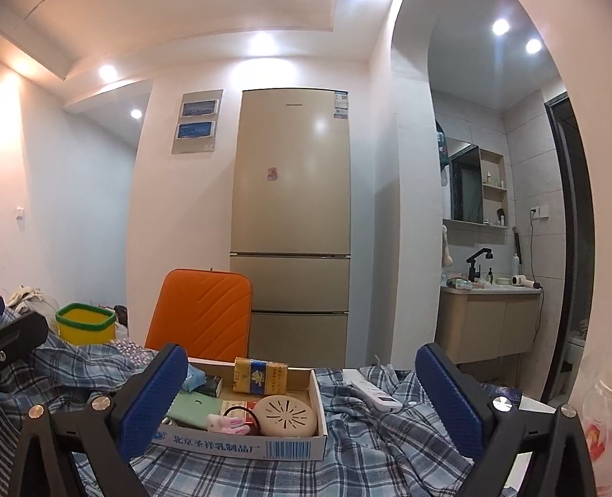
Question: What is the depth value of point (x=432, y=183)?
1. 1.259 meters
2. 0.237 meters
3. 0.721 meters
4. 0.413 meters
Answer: 1

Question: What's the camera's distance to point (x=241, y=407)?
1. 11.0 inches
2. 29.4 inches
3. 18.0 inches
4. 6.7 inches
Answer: 1

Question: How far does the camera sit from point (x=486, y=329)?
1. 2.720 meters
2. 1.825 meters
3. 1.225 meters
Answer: 3

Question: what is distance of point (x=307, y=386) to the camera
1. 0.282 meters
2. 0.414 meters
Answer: 2

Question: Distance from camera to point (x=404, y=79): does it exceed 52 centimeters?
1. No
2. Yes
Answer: 2

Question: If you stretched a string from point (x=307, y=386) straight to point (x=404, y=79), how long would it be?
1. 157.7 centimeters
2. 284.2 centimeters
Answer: 1

